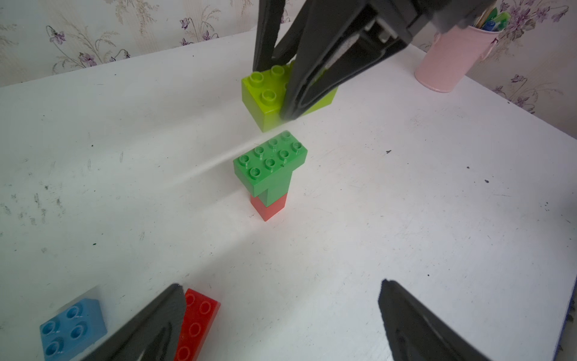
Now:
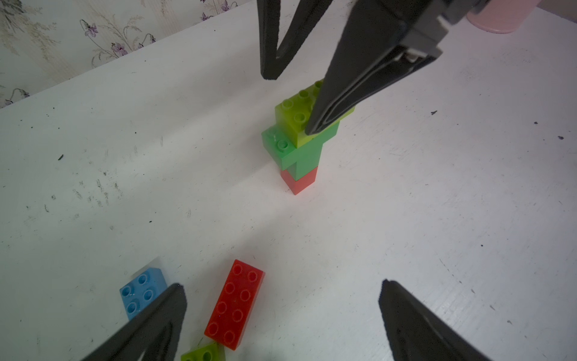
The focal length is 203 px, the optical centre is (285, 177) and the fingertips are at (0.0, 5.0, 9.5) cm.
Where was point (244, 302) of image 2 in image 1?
[192, 338]
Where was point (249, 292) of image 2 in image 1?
[199, 326]
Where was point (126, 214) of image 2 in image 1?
[66, 235]
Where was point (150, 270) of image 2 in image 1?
[84, 302]
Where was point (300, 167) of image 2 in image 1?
[271, 193]
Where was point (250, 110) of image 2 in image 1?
[220, 134]
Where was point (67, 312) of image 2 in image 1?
out of view
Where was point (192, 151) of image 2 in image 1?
[154, 169]
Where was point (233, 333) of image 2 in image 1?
out of view
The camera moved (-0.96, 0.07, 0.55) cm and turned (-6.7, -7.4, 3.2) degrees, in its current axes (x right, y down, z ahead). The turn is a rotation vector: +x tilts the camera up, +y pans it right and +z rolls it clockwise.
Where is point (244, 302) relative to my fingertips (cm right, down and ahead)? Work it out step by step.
In image 1: (192, 338)
Lens distortion: small
Corrected for the turn = (192, 338) rotated by (6.7, 7.4, -3.2) degrees = (235, 300)
Disparity in x = 235 - 244 = -9 px, too small to triangulate
Estimated depth ~ 18.9 cm
Right of the camera ~ -3.8 cm
Down from the camera ~ 10.9 cm
From the fingertips = (right, down, depth) - fingertips = (-3.8, 10.9, 18.9) - (0.0, 5.0, 9.5) = (-3.8, 5.9, 9.4) cm
Between the fingers? no
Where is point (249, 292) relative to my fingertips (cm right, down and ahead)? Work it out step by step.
In image 1: (199, 326)
Lens distortion: small
Corrected for the turn = (199, 326) rotated by (6.7, 7.4, -3.2) degrees = (240, 291)
Disparity in x = 240 - 249 = -9 px, too small to triangulate
Estimated depth ~ 18.9 cm
Right of the camera ~ -3.4 cm
Down from the camera ~ 10.0 cm
From the fingertips = (right, down, depth) - fingertips = (-3.4, 10.0, 18.9) - (0.0, 5.0, 9.5) = (-3.4, 5.0, 9.4) cm
Between the fingers? no
